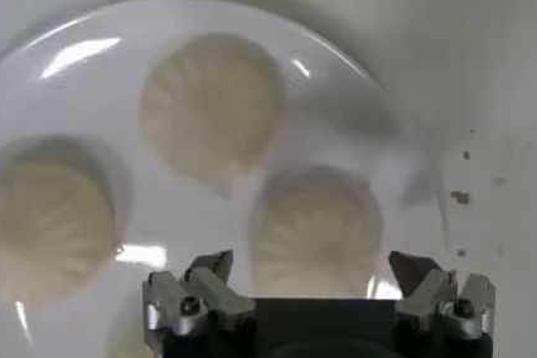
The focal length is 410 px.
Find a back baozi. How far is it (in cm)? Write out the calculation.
Location: (313, 235)
Opposite edges: (251, 243), (378, 243)
Size in the image = 378 - 251 = 127 px
Real size: about 8.3 cm
Depth = focal length * real size / size in the image = 410 * 8.3 / 127 = 26.8 cm
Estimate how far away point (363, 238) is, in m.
0.268
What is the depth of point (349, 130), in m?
0.261
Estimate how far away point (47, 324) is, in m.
0.245
